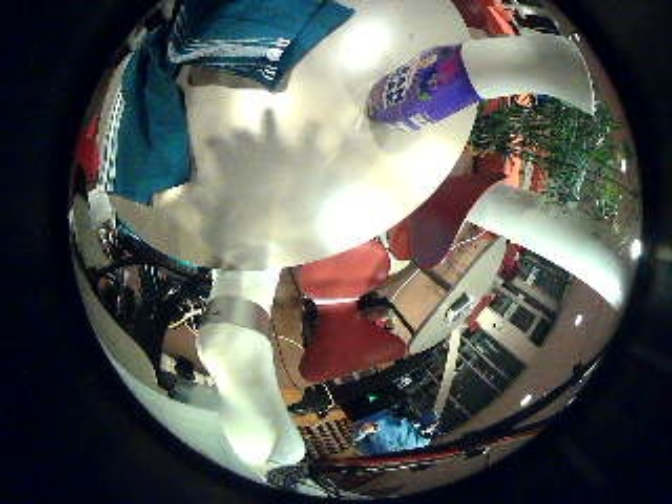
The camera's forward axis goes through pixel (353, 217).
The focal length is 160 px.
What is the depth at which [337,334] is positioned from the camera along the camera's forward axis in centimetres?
60.5

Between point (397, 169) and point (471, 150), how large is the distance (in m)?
1.15

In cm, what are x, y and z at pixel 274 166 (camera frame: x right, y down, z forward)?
(-10.3, -5.2, 17.7)

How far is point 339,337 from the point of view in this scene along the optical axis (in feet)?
1.93

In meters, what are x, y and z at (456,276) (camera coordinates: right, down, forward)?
(1.510, 1.027, 2.072)

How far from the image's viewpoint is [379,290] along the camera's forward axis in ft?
6.83

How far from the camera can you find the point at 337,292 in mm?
811

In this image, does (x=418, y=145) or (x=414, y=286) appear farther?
(x=414, y=286)

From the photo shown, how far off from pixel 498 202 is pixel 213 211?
5.523 feet

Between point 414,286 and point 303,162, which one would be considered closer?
point 303,162

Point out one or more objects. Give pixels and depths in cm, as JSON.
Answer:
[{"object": "round white table", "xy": [316, 169], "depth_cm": 19.8}, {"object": "spray bottle", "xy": [418, 89], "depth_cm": 11.6}]

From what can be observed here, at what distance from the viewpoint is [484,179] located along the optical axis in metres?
0.46

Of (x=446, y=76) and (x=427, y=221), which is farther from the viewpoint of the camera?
(x=427, y=221)

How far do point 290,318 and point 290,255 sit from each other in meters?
1.58

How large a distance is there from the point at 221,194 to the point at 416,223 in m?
0.53

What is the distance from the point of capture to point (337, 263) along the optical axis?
2.447 feet

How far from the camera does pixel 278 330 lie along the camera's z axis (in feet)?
4.07

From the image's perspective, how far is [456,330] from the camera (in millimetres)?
2031
